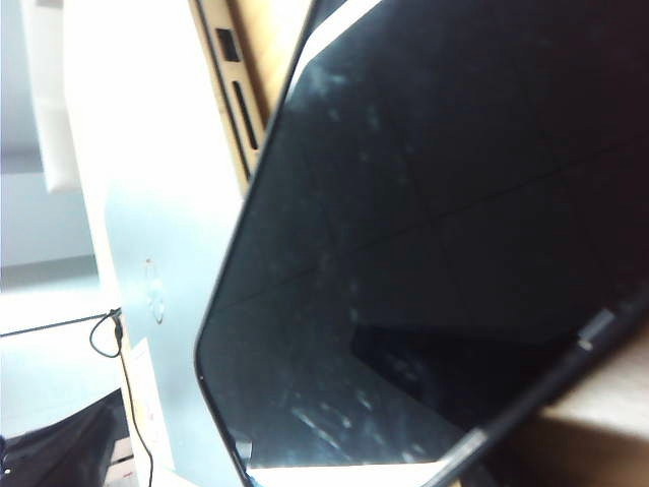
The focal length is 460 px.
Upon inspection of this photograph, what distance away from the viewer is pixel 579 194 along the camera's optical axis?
0.066 metres

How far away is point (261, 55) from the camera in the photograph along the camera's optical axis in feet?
0.506

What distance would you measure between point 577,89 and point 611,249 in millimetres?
23

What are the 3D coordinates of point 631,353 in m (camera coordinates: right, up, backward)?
(0.046, -0.016, -0.068)

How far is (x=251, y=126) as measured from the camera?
15.8 centimetres

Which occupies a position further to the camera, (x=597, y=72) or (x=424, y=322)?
(x=424, y=322)

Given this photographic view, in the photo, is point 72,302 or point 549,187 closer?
point 549,187

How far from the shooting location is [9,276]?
3.855 meters

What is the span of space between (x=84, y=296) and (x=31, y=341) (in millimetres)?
580

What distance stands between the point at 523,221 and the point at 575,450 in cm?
4.1

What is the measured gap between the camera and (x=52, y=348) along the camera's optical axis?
3.875 m

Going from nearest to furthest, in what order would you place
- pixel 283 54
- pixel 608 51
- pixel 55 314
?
pixel 608 51 < pixel 283 54 < pixel 55 314

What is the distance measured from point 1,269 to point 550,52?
4.596 metres

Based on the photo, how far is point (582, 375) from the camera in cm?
7.4

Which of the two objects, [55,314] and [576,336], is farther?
[55,314]

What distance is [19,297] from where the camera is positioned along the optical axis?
12.934ft

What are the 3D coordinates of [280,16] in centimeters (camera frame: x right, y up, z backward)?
(-1.3, 6.8, -14.0)

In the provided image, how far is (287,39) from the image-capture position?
0.456ft

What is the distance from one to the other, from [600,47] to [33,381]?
4.168 m

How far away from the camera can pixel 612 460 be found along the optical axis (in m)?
0.073

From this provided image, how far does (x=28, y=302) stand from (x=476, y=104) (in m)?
4.704

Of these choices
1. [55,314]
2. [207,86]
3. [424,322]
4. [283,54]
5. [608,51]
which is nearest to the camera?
[608,51]

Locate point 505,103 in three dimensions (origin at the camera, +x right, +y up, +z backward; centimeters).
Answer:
(2.8, 2.2, -7.2)
